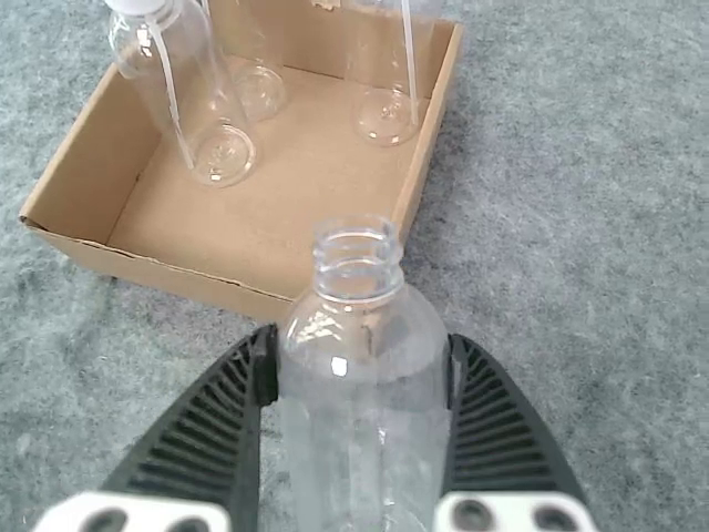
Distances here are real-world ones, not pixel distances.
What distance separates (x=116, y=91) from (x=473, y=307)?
0.199m

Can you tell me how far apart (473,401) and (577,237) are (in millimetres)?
175

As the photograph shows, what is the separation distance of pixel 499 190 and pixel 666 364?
114 mm

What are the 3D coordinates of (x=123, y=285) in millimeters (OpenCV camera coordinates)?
(-120, 9, 249)

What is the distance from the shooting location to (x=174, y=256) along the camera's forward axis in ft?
0.833

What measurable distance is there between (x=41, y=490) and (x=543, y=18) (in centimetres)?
37.5

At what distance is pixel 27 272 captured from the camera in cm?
25.3

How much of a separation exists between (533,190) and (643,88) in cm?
10.3

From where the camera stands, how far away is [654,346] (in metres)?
0.229

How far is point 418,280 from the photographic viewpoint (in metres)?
0.246

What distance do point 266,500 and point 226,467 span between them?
0.434 ft

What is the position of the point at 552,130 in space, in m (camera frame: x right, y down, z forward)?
(0.107, -0.078, 0.285)

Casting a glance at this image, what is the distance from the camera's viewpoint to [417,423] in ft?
0.439

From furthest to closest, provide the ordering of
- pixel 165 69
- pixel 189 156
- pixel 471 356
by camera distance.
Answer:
pixel 189 156, pixel 165 69, pixel 471 356

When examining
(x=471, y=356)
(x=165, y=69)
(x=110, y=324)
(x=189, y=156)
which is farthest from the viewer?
(x=189, y=156)

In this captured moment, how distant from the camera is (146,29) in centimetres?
18.7

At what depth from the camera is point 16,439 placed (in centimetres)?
21.8

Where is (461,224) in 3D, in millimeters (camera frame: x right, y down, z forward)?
(50, -22, 260)

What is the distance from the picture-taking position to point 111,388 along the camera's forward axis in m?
0.227

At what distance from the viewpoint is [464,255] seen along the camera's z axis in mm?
252

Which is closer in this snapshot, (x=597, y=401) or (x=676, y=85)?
(x=597, y=401)

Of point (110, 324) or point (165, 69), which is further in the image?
point (110, 324)

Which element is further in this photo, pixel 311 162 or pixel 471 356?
pixel 311 162
